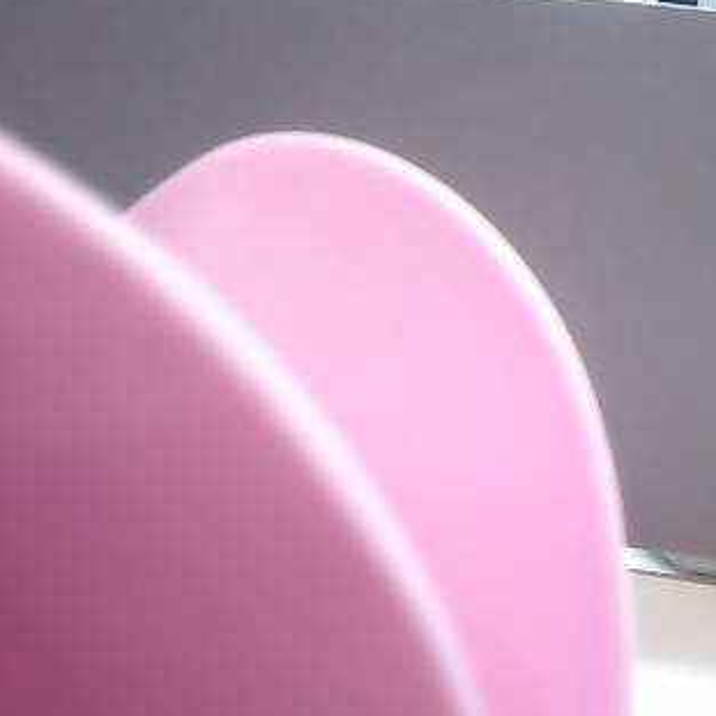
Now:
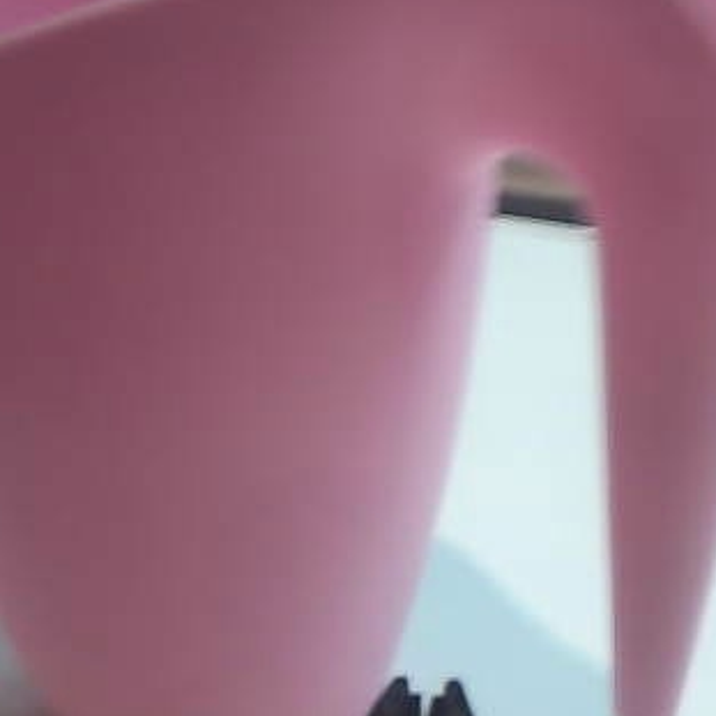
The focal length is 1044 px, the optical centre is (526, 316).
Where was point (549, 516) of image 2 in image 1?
out of view
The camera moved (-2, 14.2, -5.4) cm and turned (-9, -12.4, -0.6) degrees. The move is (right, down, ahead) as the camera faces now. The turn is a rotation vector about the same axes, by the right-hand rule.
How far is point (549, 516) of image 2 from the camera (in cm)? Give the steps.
In image 1: out of view, so can't triangulate
Depth ~ 37.6 cm
